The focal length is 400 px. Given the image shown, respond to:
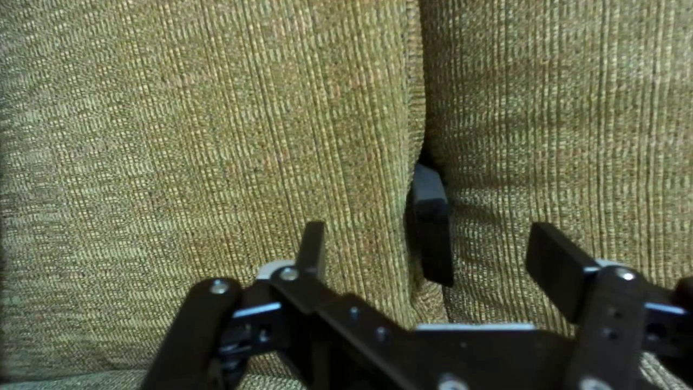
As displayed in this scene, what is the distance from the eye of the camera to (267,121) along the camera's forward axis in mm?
200

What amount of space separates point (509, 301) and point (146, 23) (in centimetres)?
25.2

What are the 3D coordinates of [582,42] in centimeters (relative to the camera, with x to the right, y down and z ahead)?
(11.2, -7.3, 19.0)

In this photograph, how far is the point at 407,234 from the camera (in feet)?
0.682

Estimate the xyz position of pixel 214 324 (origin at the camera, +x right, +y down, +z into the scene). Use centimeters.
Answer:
(-3.2, 3.0, 9.4)

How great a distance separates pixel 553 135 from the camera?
8.03 inches

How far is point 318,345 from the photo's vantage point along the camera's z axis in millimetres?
95

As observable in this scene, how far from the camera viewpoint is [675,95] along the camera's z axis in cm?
18.4

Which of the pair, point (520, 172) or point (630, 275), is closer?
point (630, 275)

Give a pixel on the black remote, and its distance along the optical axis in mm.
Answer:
(433, 233), 195 mm

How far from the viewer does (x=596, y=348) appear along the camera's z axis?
0.078m

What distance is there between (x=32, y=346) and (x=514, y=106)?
1.197 ft

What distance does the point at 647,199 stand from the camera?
0.198 m

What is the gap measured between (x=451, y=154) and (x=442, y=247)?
7.0 centimetres

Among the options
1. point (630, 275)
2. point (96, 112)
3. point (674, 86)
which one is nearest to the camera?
point (630, 275)

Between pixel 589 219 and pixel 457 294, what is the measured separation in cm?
8.9

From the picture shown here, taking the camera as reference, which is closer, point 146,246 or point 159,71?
point 159,71

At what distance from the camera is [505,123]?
213mm
